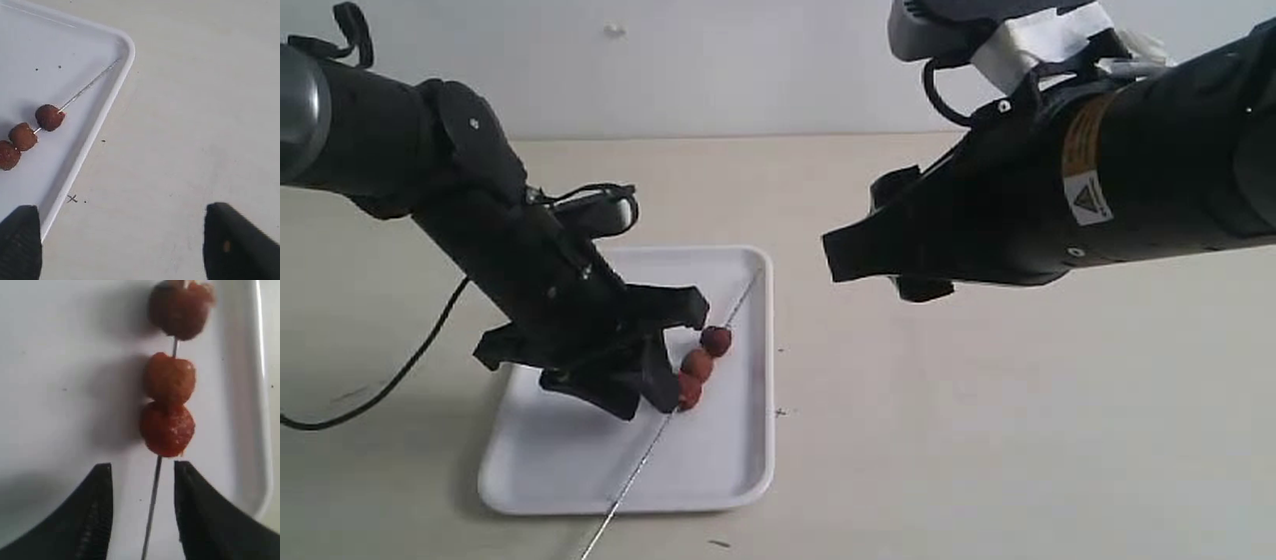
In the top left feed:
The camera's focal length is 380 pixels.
Gripper aimed at the skewer at (x=79, y=94), within 3 cm?
A) No
B) Yes
Answer: A
Find the gripper displacement, left-right and up-down in the camera view, that aligns it with the tray at (x=3, y=35).
A) left: 12 cm / up: 2 cm
B) right: 12 cm / up: 2 cm
Answer: A
In the photo, does the dates at (x=24, y=136) appear to the left of the hand?
A) Yes
B) No
Answer: A
lateral offset of the small dark cross at (x=73, y=198) from the gripper fingers?
A) right: 4 cm
B) left: 4 cm
Answer: B
